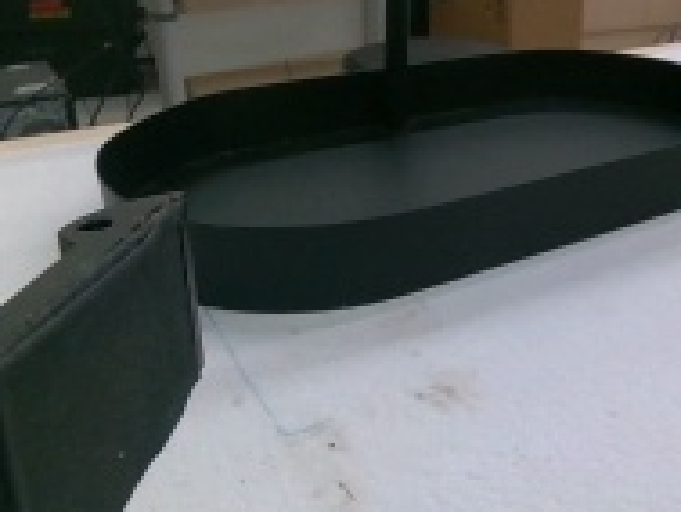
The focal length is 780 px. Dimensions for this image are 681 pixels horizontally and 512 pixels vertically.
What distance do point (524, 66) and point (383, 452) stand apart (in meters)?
0.290

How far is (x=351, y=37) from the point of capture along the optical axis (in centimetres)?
207.1

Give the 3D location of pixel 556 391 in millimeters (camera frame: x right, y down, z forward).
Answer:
(60, 37, 212)

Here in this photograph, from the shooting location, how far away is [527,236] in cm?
27.5

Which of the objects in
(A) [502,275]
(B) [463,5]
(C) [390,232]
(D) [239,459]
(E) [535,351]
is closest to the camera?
(D) [239,459]

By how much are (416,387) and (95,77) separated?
2680mm

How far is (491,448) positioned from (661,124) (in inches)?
10.61

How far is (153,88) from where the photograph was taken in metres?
2.745

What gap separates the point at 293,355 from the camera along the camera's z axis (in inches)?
9.32

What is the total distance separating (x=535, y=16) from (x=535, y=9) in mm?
22

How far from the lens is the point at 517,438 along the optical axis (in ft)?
0.647

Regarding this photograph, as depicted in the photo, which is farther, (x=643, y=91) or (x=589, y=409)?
(x=643, y=91)

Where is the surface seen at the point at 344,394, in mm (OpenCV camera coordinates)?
(2, 37, 218)

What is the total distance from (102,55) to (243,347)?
2.622 metres

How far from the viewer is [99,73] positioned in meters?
2.687

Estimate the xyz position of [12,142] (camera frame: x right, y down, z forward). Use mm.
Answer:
(-164, -59, 425)

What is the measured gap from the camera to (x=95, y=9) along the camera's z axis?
2585 millimetres

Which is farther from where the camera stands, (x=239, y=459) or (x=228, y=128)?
(x=228, y=128)

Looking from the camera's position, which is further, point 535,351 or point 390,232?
point 390,232

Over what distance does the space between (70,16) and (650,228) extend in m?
2.594

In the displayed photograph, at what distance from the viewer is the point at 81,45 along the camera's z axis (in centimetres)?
263.4

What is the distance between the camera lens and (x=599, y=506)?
0.174m

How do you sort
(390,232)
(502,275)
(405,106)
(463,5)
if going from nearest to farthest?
(390,232)
(502,275)
(405,106)
(463,5)
